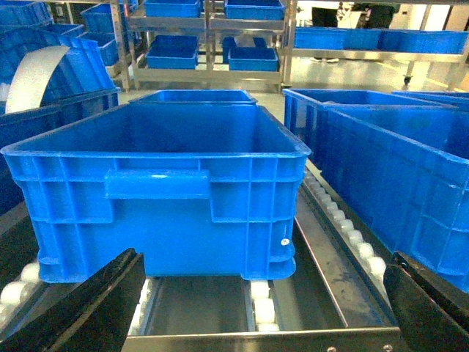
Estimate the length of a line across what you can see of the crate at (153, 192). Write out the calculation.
Actual size ≈ 29.5 cm
Opposite edges: (24, 194), (297, 190)
Size in the image = sqrt((297 - 24)^2 + (194 - 190)^2) = 273 px
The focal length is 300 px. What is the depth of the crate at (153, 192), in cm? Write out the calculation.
Distance from the camera = focal length * actual size / size in the image = 300 * 29.5 / 273 = 32.4 cm
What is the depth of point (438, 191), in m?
0.34
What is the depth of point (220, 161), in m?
0.30
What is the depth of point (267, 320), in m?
0.33
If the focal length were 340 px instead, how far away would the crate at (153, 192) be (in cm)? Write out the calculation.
Distance from the camera = focal length * actual size / size in the image = 340 * 29.5 / 273 = 36.7 cm
